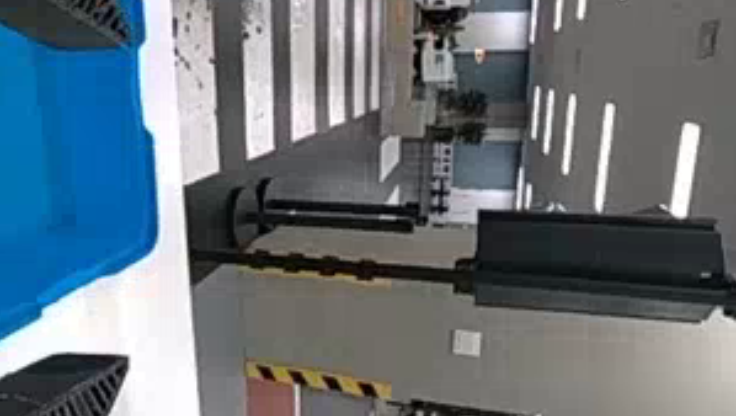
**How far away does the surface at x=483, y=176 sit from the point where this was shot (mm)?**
13159mm

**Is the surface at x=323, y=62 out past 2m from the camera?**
yes

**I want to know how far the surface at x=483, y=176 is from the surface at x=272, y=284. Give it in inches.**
432.0in

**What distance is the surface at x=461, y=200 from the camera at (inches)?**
513.8in

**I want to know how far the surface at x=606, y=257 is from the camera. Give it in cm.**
172.9cm

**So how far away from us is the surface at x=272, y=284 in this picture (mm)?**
2750mm

